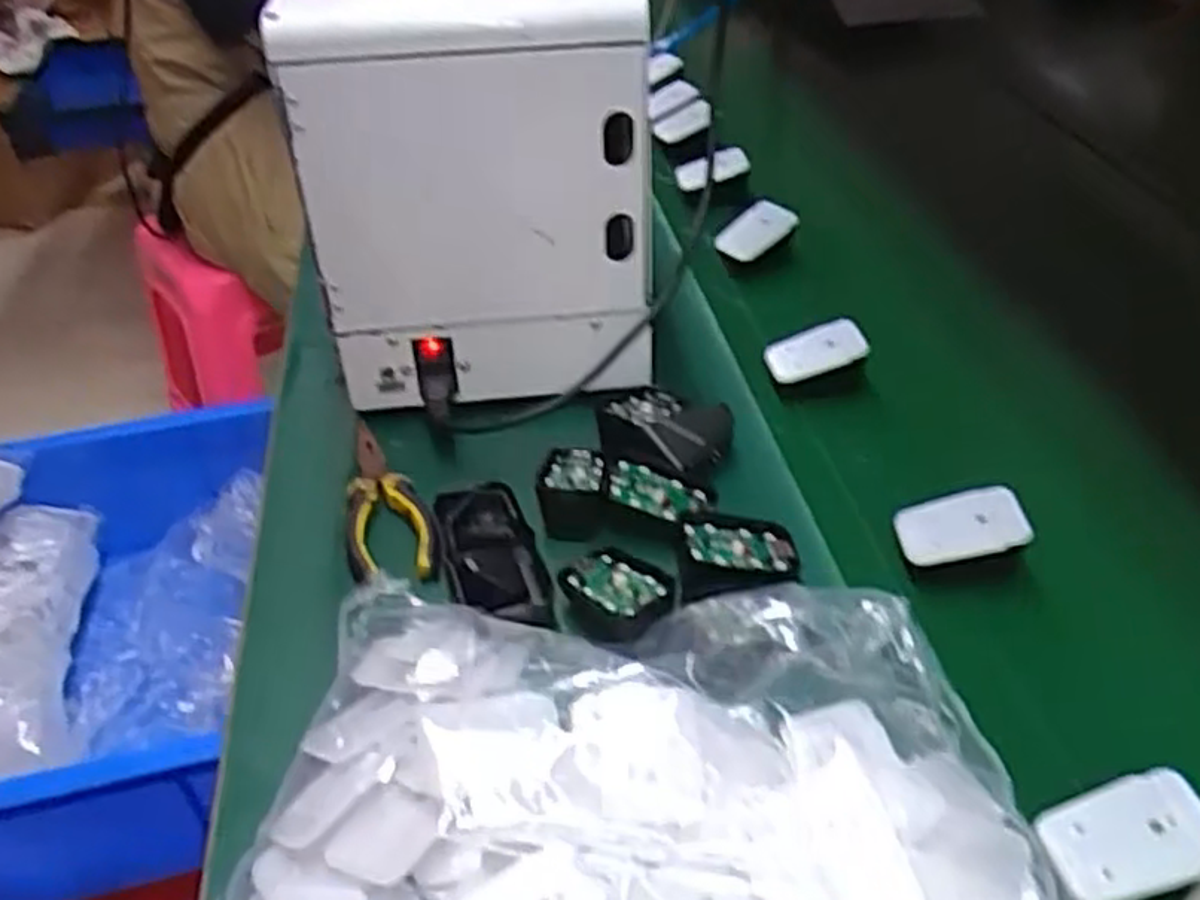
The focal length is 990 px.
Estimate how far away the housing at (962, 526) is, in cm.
57.1
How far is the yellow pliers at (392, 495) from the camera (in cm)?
62.2
